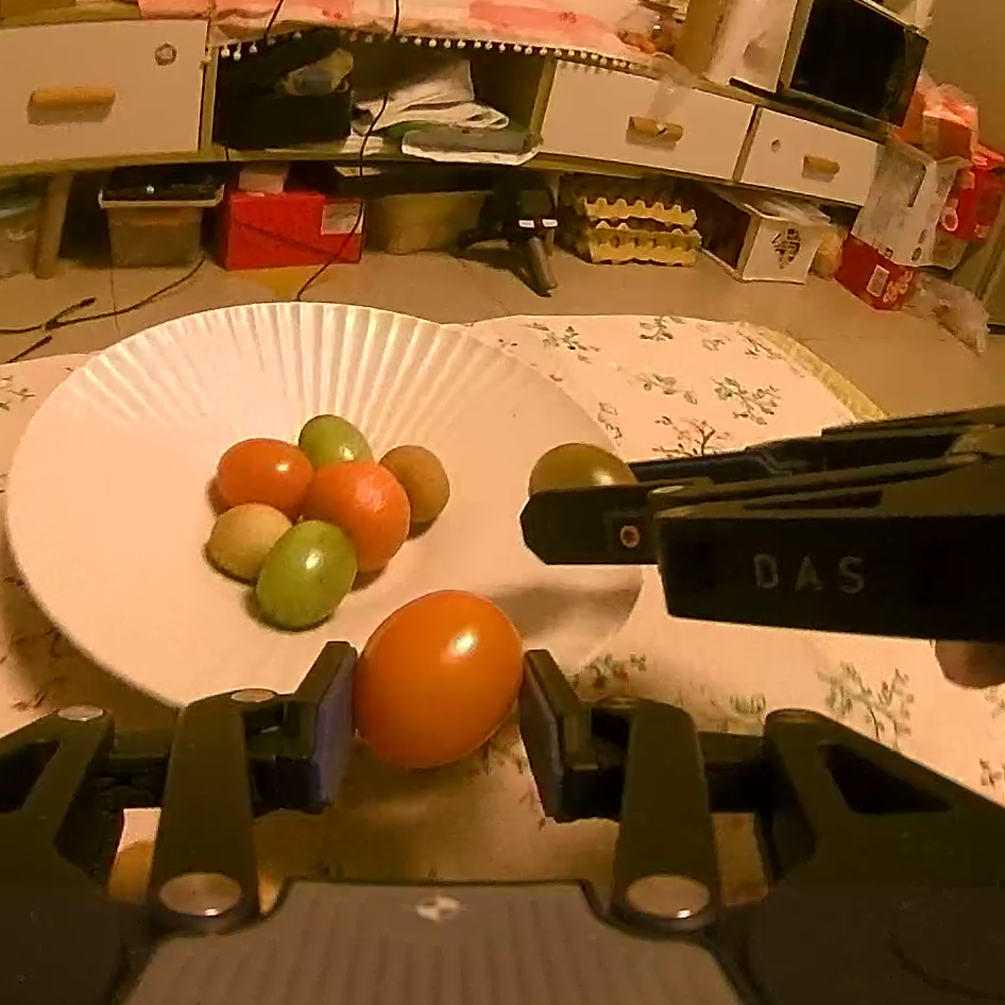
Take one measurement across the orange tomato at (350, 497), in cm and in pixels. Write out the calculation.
Real span ≈ 3.6 cm
Edges: (321, 469), (400, 546)
Span in the image = √((400 - 321)² + (546 - 469)²) = 110 px
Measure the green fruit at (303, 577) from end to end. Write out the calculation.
Real span ≈ 3.5 cm
Edges: (271, 621), (340, 529)
Span in the image = √((340 - 271)² + (621 - 529)²) = 115 px
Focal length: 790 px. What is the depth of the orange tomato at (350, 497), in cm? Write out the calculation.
Depth = focal length · real span / span in the image = 790 · 3.6 / 110 = 25.9 cm
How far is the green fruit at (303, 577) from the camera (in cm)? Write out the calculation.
Depth = focal length · real span / span in the image = 790 · 3.5 / 115 = 24.0 cm
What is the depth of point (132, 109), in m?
0.95
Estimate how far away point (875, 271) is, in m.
1.63
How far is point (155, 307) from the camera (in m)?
1.05
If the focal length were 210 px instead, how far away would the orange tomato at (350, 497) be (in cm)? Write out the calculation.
Depth = focal length · real span / span in the image = 210 · 3.6 / 110 = 6.9 cm
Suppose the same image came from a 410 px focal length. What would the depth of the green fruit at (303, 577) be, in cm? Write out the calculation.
Depth = focal length · real span / span in the image = 410 · 3.5 / 115 = 12.5 cm
